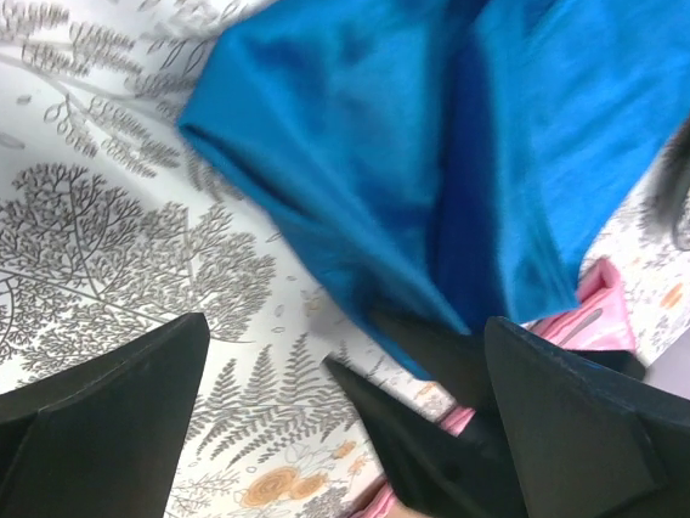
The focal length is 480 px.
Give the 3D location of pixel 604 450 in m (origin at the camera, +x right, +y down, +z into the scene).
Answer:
(0.044, 0.032, 0.079)

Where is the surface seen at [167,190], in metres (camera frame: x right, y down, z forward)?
(-0.058, -0.022, 0.156)

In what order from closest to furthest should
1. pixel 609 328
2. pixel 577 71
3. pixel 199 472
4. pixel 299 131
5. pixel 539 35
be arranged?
pixel 299 131
pixel 539 35
pixel 577 71
pixel 199 472
pixel 609 328

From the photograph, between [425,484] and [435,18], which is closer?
[435,18]

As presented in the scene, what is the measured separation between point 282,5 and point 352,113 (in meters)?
0.04

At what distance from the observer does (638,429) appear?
0.229ft

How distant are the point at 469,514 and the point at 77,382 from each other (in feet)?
0.49

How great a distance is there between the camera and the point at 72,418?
0.08 m

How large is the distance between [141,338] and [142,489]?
0.04 metres

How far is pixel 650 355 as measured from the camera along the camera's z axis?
71.7 centimetres

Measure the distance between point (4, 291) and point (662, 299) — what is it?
2.117 ft

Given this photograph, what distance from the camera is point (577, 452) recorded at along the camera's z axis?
0.290ft

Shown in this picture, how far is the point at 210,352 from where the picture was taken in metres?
0.21

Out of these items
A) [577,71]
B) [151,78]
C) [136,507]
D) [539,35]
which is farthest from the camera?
[577,71]

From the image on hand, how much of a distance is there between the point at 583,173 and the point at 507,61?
0.422 ft

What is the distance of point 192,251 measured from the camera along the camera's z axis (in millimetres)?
175

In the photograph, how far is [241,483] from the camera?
0.29 metres

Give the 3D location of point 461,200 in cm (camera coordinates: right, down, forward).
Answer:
(5.2, -2.6, 21.5)

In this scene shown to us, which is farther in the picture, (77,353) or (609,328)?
(609,328)

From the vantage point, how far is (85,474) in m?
0.08

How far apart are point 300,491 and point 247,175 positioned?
0.27 meters

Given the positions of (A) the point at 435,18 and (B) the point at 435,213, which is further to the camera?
(B) the point at 435,213

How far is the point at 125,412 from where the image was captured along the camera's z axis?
9.7 cm
